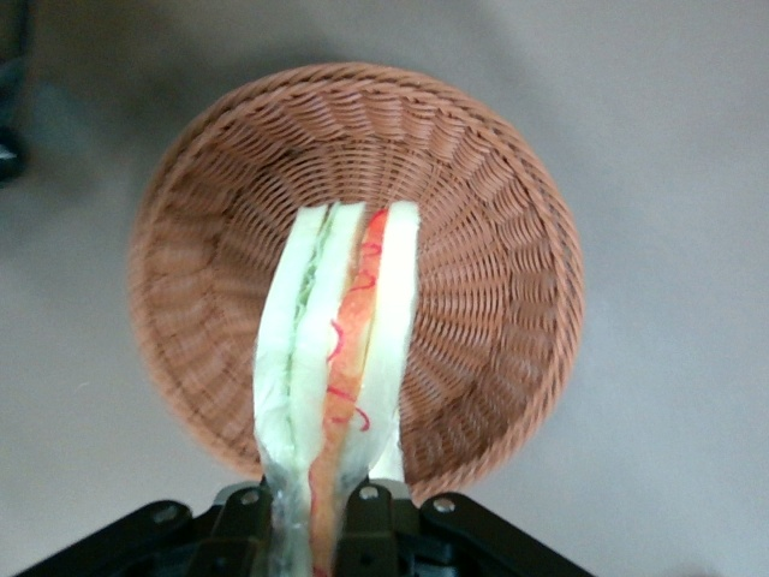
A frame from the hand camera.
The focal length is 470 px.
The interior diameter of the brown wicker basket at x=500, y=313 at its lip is 27 centimeters.
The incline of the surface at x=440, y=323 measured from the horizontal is 6 deg.
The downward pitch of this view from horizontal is 76 deg.
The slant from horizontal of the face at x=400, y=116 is 61 deg.
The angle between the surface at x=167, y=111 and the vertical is 90 deg.
